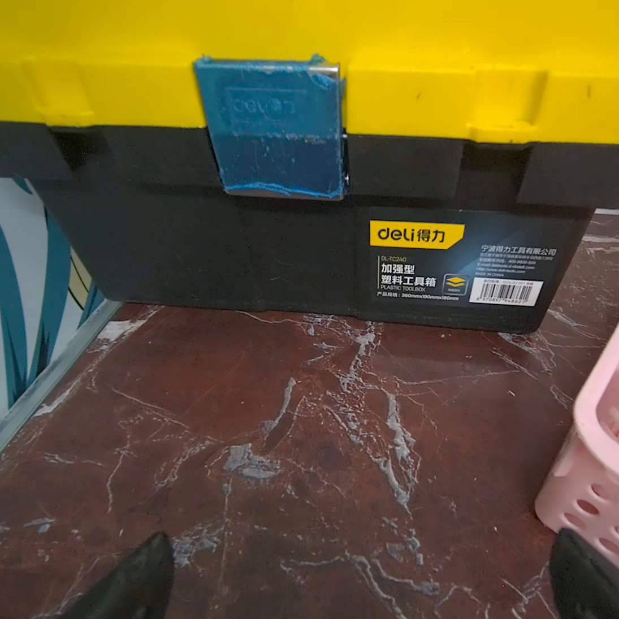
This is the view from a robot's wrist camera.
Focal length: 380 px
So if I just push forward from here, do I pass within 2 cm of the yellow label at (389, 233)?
no
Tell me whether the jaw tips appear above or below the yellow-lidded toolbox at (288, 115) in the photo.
In the photo, the jaw tips are below the yellow-lidded toolbox at (288, 115).
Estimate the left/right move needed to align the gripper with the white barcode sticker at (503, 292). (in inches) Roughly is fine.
Roughly 4 in right.
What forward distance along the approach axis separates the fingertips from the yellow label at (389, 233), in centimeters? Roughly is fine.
The yellow label at (389, 233) is 16 cm ahead.
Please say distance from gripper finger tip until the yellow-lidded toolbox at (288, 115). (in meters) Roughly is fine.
Estimated at 0.17 m.
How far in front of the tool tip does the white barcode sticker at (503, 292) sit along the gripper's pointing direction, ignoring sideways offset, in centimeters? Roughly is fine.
Approx. 16 cm.
